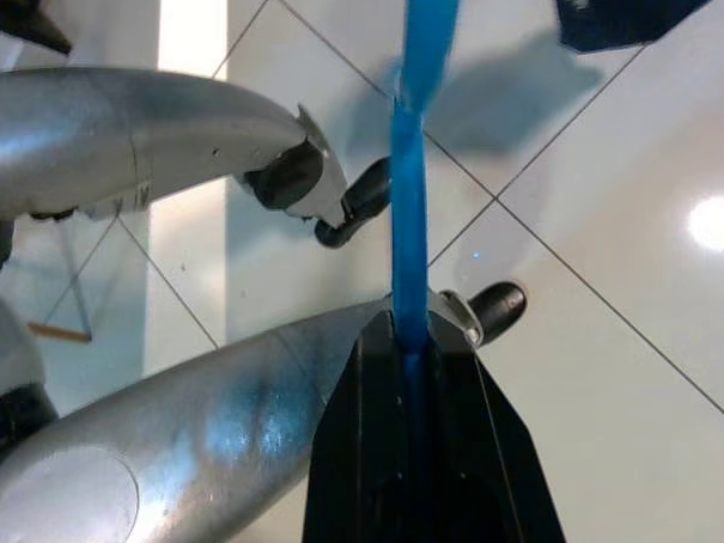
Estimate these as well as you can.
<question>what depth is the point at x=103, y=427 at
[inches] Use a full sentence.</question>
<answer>The z-distance from the camera to the point at x=103, y=427 is 8.0 inches.</answer>
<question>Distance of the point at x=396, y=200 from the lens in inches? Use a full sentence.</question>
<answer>The estimated depth of the point at x=396, y=200 from the camera is 3.6 inches.</answer>
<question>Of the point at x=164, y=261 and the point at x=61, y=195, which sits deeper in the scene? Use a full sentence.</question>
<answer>Of the point at x=164, y=261 and the point at x=61, y=195, the one with the larger depth is the point at x=164, y=261.</answer>
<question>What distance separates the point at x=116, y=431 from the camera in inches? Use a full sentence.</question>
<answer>From the viewpoint of this photo, the point at x=116, y=431 is 8.0 inches away.</answer>
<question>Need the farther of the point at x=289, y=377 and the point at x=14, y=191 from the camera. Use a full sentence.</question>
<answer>Depth comparison of the point at x=289, y=377 and the point at x=14, y=191: the farther is the point at x=14, y=191.</answer>
